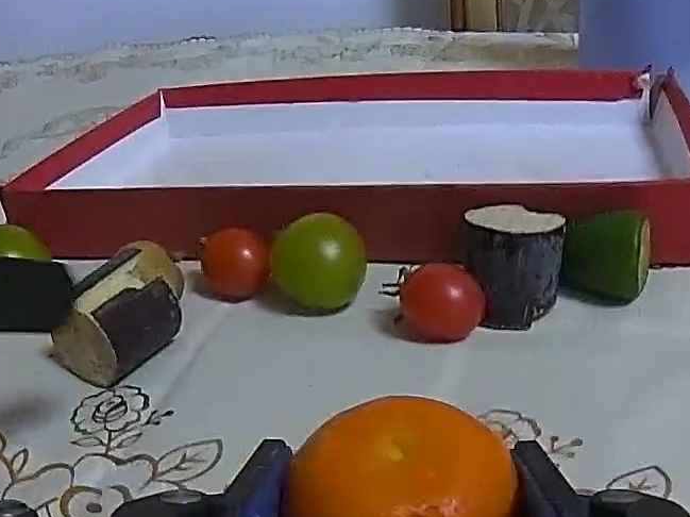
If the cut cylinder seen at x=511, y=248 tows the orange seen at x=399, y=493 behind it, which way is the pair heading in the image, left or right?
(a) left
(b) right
(b)
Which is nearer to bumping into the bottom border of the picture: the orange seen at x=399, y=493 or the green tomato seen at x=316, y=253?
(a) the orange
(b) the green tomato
(a)
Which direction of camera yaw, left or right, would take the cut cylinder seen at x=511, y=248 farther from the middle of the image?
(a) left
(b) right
(a)
